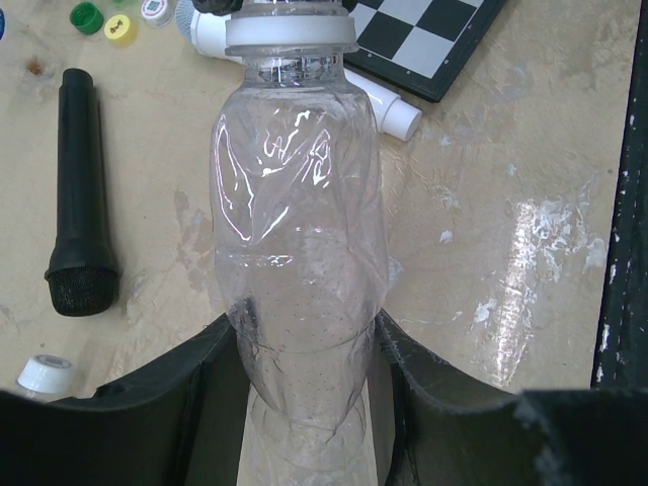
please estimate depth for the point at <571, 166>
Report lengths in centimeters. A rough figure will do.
28 centimeters
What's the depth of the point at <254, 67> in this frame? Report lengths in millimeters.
88 millimeters
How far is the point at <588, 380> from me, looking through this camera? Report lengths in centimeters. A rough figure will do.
25 centimeters
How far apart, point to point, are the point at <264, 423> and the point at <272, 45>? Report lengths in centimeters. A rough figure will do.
10 centimeters
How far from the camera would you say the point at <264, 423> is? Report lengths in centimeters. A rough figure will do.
11 centimeters
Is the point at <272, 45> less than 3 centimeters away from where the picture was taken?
No
